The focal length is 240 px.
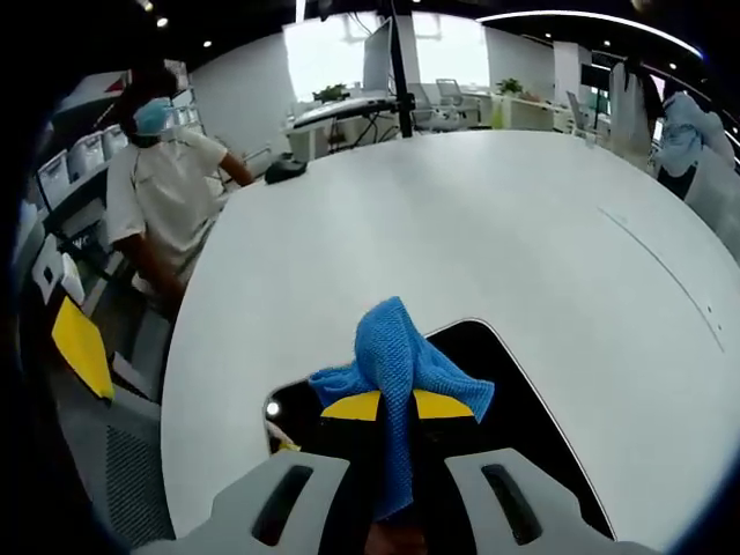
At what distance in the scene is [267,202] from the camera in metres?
0.376

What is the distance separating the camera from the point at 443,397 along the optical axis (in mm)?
98

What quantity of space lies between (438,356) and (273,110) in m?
3.694

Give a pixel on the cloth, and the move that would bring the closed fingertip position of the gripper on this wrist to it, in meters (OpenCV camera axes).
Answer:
[398, 348], offset (-0.004, -0.022, -0.006)

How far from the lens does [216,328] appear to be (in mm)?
194

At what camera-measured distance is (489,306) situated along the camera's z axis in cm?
17.2

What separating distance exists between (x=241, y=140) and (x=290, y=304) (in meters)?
3.626

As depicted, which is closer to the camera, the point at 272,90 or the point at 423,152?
the point at 423,152

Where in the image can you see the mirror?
[513, 400]

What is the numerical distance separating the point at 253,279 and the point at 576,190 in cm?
48.7

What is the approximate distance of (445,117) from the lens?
286.5cm

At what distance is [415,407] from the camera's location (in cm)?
9.4

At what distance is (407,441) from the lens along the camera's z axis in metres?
0.093

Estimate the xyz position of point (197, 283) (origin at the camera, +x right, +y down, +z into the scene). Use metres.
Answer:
(-0.243, 0.001, 0.251)

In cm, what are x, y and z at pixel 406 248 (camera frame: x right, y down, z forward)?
(2.2, -3.4, 23.2)

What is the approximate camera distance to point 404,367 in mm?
114

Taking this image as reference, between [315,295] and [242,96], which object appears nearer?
[315,295]

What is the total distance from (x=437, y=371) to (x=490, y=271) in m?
0.118

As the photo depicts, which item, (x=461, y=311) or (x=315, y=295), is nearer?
(x=461, y=311)
